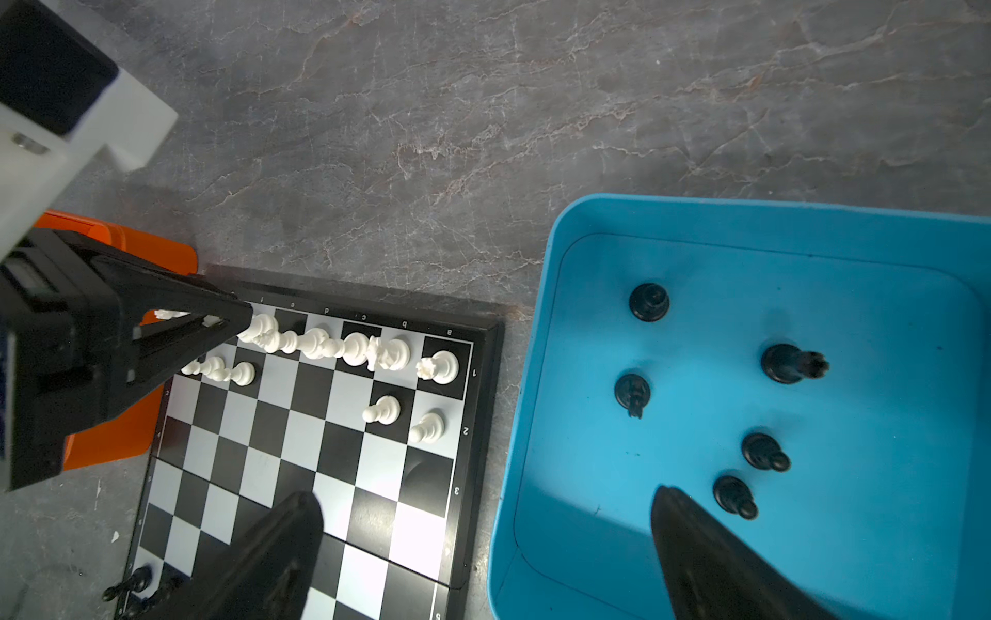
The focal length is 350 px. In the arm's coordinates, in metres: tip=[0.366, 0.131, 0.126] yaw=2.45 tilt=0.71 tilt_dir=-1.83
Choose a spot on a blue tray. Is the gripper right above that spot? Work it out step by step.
Blue tray: at (751, 207)
Spot straight below the gripper: (545, 433)
Error right in the picture ≈ 0.091 m
Error up in the picture ≈ 0.091 m
Picture right, in the arm's axes = (cos(yaw), sin(yaw)) = (cos(2.45), sin(2.45)) = (-0.770, 0.638)
Picture up, in the arm's axes = (-sin(yaw), cos(yaw)) = (-0.638, -0.770)
Move = error right × picture right + error up × picture up = 0.091 × (-0.770, 0.638) + 0.091 × (-0.638, -0.770) = (-0.128, -0.012) m
Target = tip + move = (0.366, 0.131) + (-0.128, -0.012) = (0.238, 0.119) m
Distance to move = √((-0.128)² + (-0.012)²) = 0.129 m
Lined up (within 0.02 m)? 0.129 ≥ 0.02, so no
